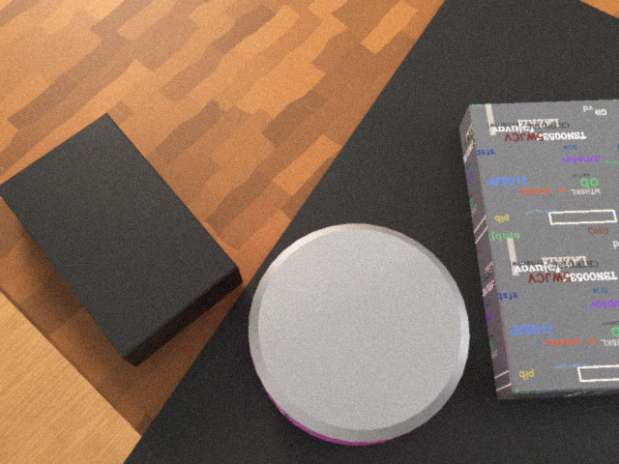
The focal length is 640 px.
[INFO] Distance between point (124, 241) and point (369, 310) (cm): 10.6cm
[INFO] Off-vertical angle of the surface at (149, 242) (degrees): 90 deg
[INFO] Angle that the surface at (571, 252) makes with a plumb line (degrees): 90 deg
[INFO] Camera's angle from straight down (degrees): 21 deg
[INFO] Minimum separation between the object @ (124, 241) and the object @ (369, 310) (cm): 1.3cm
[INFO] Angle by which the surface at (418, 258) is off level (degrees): 1 deg
